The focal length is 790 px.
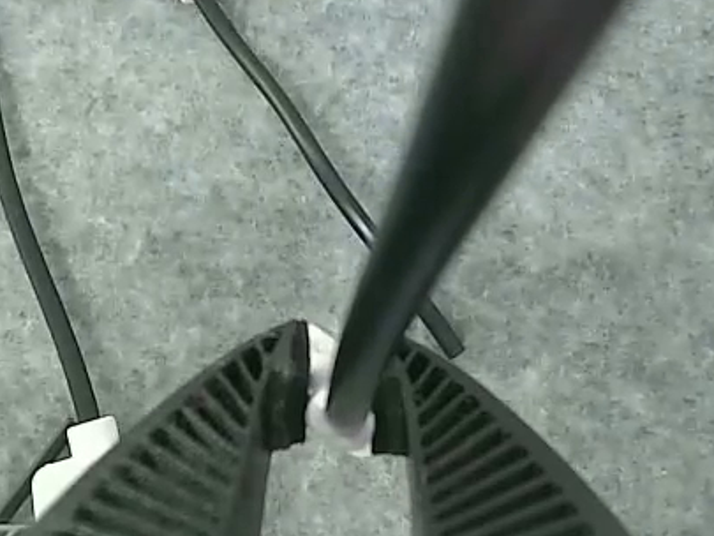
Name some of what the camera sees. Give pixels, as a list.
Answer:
- plug [341,422]

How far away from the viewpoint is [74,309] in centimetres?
22.2

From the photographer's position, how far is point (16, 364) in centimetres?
22.0

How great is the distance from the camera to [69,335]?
21.9cm

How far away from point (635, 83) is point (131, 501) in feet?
0.634

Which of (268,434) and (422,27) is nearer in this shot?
(268,434)

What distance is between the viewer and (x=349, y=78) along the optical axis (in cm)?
23.1

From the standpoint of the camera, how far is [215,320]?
0.221 m

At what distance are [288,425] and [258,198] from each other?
118mm

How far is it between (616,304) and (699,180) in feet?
0.146

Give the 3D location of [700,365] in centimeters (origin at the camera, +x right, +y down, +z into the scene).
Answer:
(9.5, 2.7, 21.8)

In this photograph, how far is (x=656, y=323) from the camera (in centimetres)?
22.0

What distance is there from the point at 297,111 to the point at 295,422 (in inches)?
5.05

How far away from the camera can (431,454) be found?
0.102 m

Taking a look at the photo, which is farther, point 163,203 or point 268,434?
point 163,203

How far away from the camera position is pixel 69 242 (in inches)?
8.85

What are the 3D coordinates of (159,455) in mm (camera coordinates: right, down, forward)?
(-23, 22, 97)
